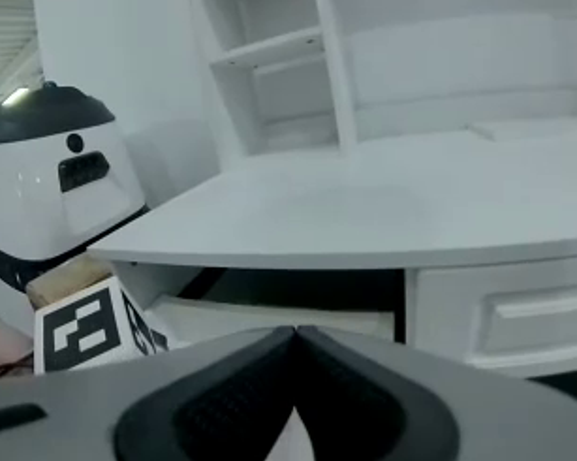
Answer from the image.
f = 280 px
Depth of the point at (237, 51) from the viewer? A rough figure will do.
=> 0.51 metres
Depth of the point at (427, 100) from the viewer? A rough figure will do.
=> 0.64 metres
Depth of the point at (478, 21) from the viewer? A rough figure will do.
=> 0.50 metres
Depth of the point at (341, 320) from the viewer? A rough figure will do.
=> 0.32 metres
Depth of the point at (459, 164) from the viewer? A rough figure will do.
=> 0.38 metres
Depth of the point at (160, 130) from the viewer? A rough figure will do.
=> 0.99 metres
